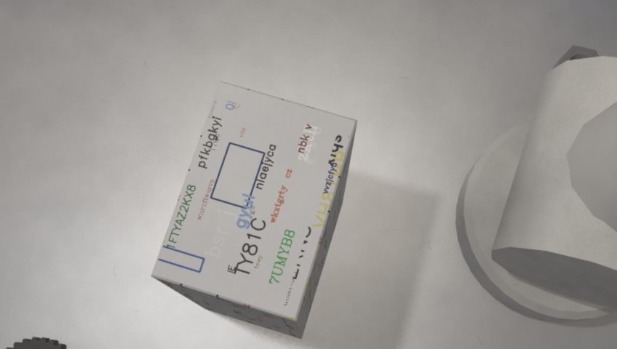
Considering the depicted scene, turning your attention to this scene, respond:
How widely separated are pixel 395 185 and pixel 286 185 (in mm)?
182

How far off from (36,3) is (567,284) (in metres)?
0.38

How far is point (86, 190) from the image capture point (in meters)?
0.49

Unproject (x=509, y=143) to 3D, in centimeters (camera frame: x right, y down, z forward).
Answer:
(11.8, -1.8, 46.0)

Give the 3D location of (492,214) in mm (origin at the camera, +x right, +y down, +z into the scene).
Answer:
(105, 23, 450)

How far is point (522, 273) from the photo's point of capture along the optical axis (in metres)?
0.41

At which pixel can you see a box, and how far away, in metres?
[258,209], 0.317 metres

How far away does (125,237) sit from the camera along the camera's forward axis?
0.48 metres

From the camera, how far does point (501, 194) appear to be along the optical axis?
453mm

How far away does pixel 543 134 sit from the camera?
37.8 cm

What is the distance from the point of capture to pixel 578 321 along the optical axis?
46.9cm

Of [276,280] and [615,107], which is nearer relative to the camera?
[276,280]

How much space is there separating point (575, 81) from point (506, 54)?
13.9cm

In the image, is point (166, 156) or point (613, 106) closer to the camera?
point (613, 106)

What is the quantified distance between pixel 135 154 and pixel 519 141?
0.773 ft

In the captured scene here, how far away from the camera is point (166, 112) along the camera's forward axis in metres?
0.50

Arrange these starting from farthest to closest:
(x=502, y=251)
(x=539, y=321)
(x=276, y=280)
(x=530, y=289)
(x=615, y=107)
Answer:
(x=539, y=321), (x=530, y=289), (x=502, y=251), (x=615, y=107), (x=276, y=280)

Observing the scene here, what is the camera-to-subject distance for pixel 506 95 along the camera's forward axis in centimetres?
50.5
